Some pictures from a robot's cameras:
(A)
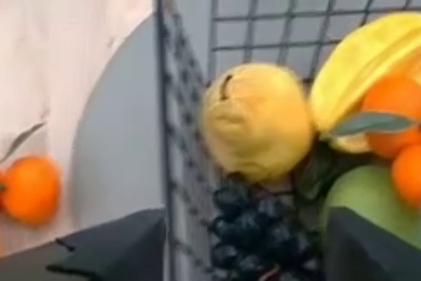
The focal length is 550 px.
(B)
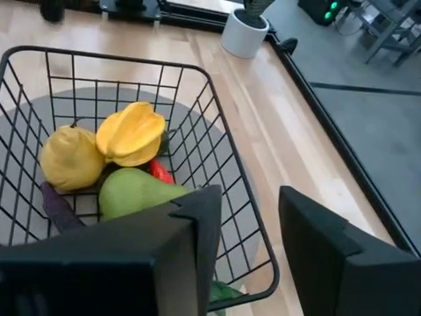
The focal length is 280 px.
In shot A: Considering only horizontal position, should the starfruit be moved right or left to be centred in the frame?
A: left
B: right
A: left
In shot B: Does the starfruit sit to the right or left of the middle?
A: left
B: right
A: left
